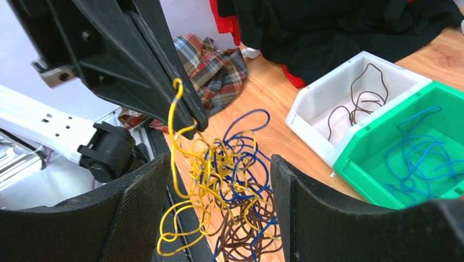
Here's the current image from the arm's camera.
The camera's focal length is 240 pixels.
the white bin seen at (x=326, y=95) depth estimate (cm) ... 42.2
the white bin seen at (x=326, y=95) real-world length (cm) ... 18.7
